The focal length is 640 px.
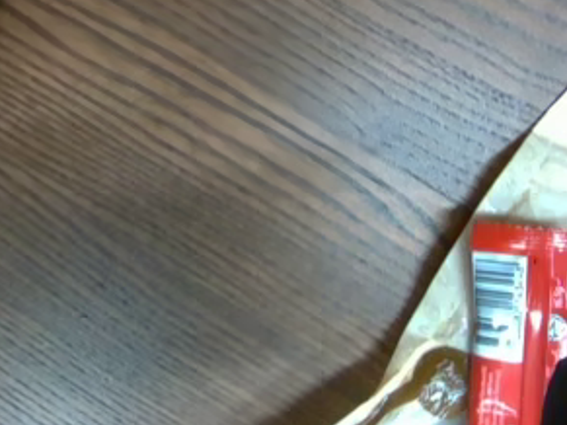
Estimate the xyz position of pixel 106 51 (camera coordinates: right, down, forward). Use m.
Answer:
(-0.063, -0.057, 0.216)

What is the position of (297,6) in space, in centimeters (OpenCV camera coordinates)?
(0.4, -7.1, 21.8)

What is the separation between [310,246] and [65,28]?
0.117 meters

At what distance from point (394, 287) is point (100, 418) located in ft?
0.393

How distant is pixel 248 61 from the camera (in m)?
0.220

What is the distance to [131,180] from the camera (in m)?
0.224

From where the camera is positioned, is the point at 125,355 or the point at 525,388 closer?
the point at 525,388

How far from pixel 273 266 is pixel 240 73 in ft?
0.229

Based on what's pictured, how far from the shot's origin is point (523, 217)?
8.62 inches

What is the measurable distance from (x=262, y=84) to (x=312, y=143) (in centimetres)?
2.7

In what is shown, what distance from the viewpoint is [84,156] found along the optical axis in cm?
22.1

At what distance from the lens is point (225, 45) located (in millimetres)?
218

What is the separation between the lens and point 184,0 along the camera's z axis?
21.5cm

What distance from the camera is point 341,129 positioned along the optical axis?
225 millimetres

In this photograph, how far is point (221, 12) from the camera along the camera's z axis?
0.217 m

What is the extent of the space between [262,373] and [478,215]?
0.094 m

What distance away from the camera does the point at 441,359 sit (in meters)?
0.223

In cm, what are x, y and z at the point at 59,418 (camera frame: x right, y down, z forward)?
(-8.5, 7.8, 23.6)

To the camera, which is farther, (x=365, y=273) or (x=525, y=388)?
(x=365, y=273)

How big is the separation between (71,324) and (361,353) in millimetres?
107
